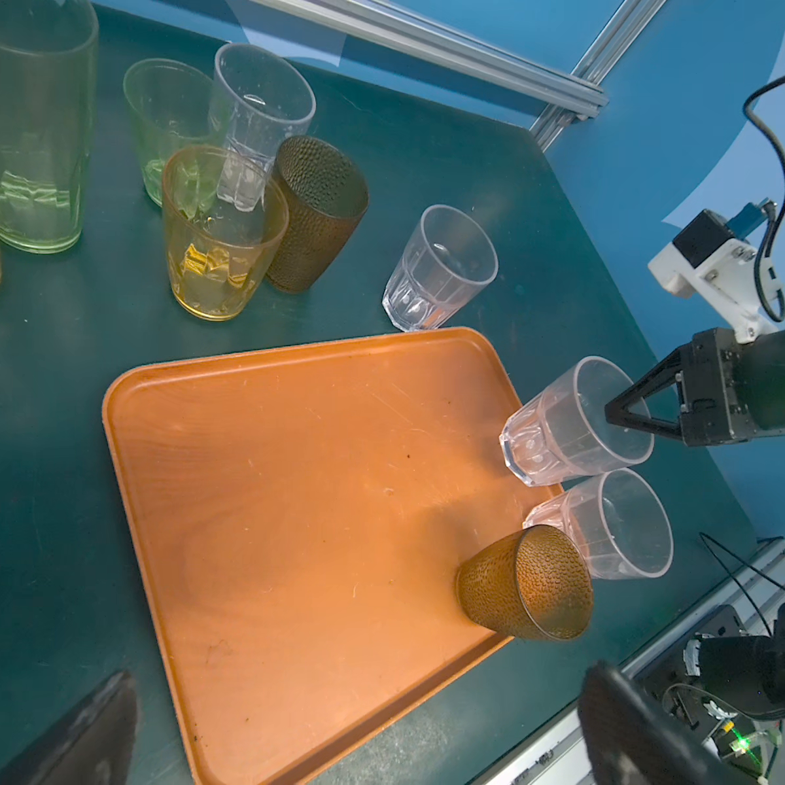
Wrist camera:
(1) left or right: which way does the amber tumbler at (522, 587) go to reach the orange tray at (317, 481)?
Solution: left
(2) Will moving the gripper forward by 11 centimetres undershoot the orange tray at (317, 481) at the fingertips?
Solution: yes
